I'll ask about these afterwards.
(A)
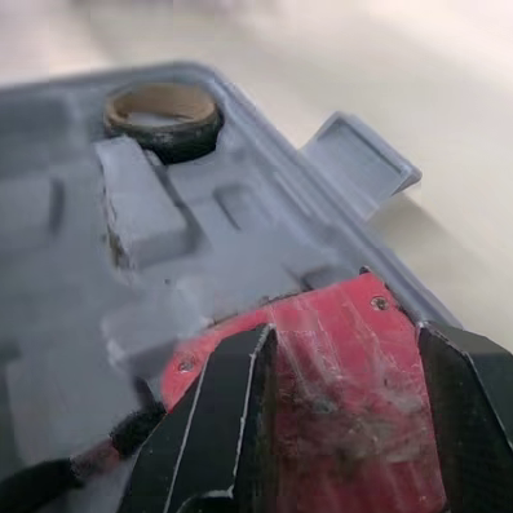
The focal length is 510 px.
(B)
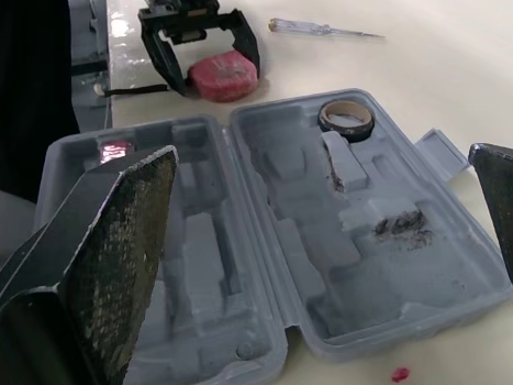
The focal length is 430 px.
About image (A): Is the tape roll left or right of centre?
left
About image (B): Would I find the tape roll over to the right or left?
right
